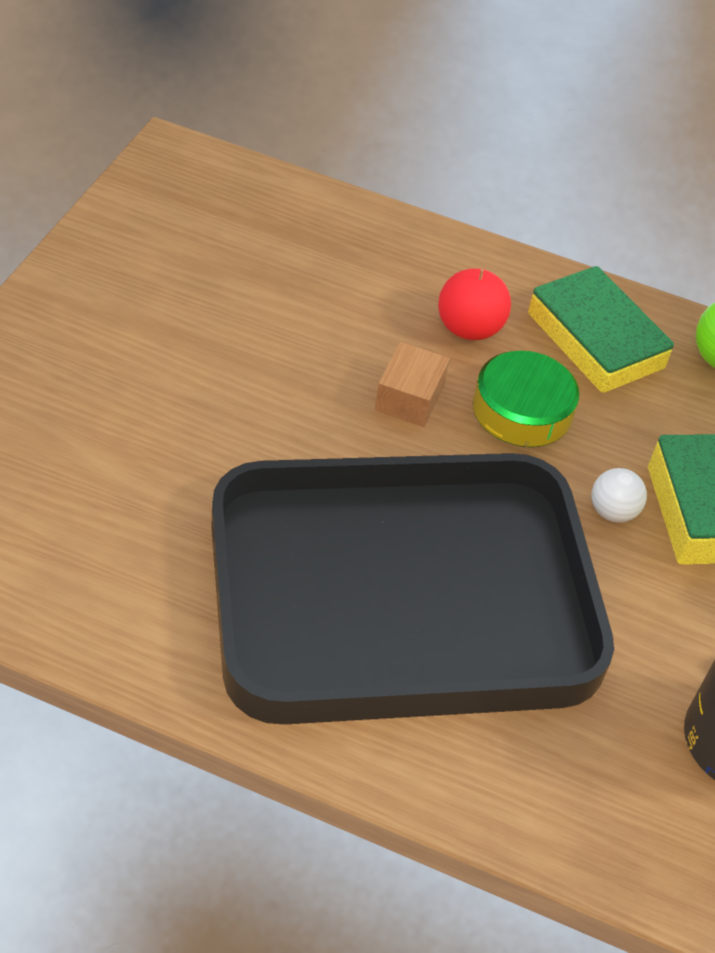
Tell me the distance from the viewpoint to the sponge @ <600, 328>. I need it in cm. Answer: 122.3 centimeters
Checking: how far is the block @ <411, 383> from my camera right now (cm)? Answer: 115.5 centimeters
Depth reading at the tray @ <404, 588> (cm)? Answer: 105.7 centimeters
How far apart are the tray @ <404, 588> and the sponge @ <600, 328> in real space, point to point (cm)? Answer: 32.1 centimeters
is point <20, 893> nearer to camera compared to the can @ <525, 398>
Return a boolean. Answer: False
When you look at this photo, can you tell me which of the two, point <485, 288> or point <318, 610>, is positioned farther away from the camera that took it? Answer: Point <485, 288>
